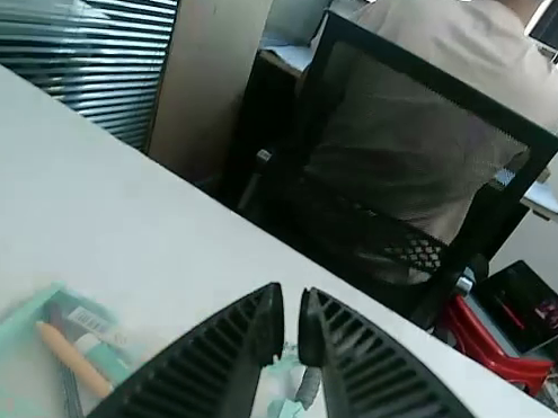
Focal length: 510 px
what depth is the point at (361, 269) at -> about 107.4 cm
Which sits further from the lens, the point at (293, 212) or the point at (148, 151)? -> the point at (148, 151)
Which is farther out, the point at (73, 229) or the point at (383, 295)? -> the point at (383, 295)
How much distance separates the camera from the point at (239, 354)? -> about 10.7 cm
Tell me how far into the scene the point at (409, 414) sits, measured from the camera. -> about 8.5 cm
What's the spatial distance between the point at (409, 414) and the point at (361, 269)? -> about 100.5 cm
